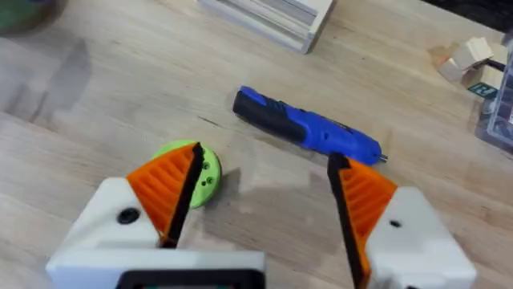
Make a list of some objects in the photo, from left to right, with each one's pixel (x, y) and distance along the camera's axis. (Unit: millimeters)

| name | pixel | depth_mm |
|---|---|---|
| green round disc | [209, 179] | 370 |
| blue electric screwdriver | [309, 130] | 359 |
| wooden block | [449, 70] | 427 |
| wooden block | [476, 50] | 389 |
| wooden block | [485, 82] | 415 |

